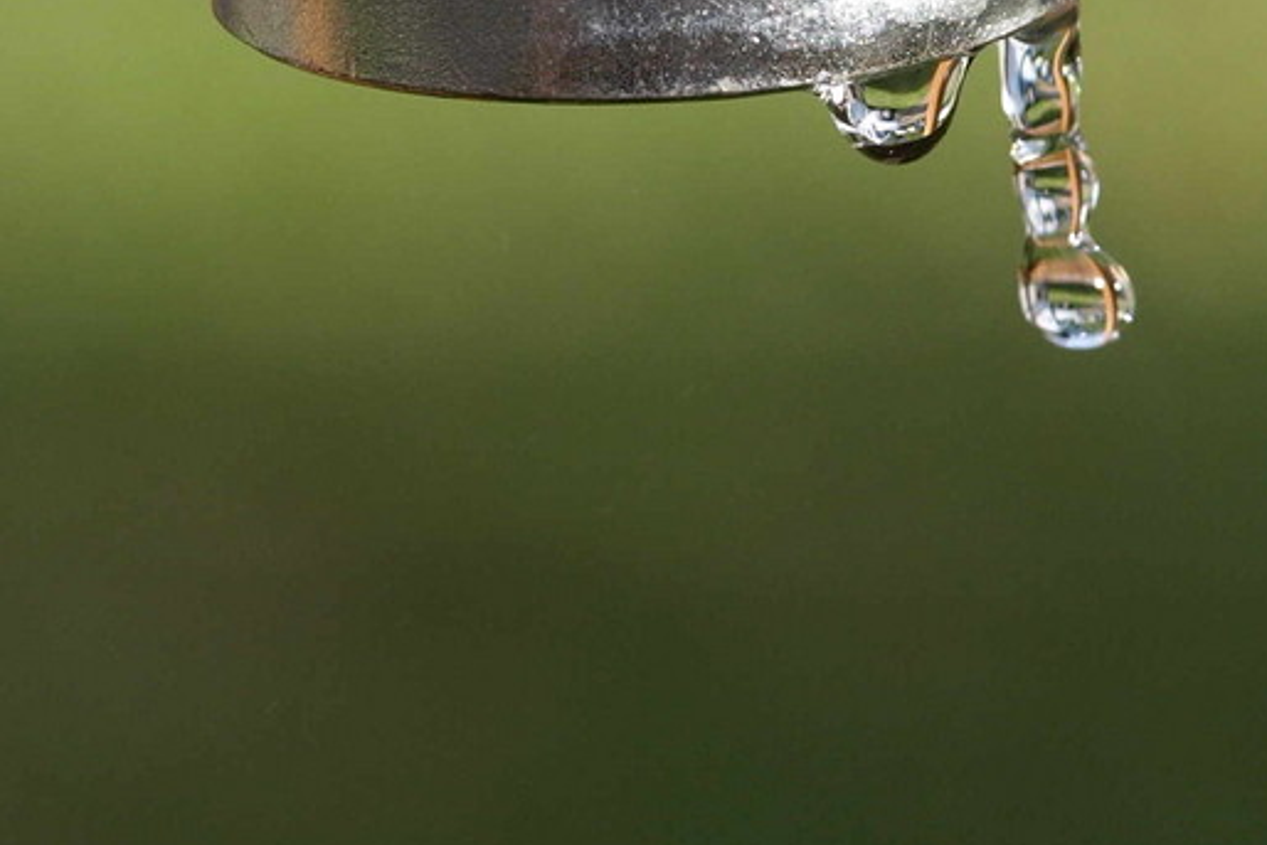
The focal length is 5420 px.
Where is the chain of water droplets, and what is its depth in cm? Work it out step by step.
Location: (1058, 190)
Endpoints: (1036, 20), (1083, 351)
Size in pixels = sqrt((1083 - 1036)**2 + (351 - 20)**2) = 334 px
Physical size ~ 1.1 cm
Distance = focal length * physical size / size in pixels = 5420 * 1.1 / 334 = 17.9 cm
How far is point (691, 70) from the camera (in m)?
0.142
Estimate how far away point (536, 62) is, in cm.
14.2
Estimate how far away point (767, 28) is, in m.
0.142
